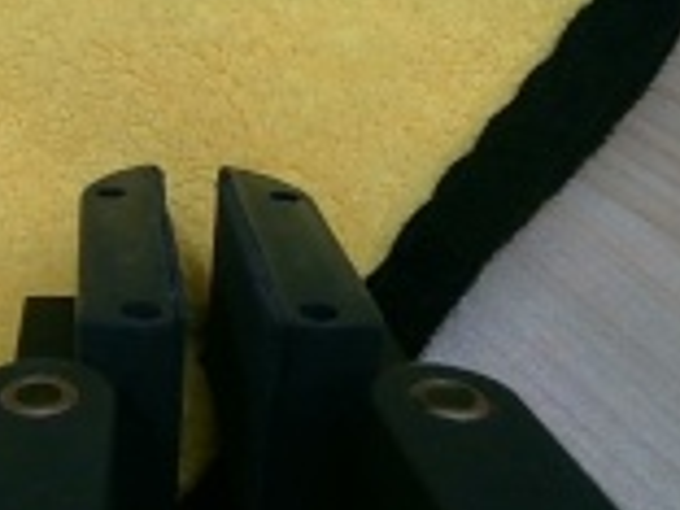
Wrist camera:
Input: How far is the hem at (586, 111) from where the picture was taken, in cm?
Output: approx. 14 centimetres
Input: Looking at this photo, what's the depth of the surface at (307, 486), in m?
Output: approx. 0.08 metres
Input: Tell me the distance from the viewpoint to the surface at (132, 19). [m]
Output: approx. 0.11 metres
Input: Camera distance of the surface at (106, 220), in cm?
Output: approx. 8 centimetres
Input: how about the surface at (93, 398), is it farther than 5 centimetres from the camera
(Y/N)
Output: Y
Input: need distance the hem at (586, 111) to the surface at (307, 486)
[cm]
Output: approx. 8 centimetres
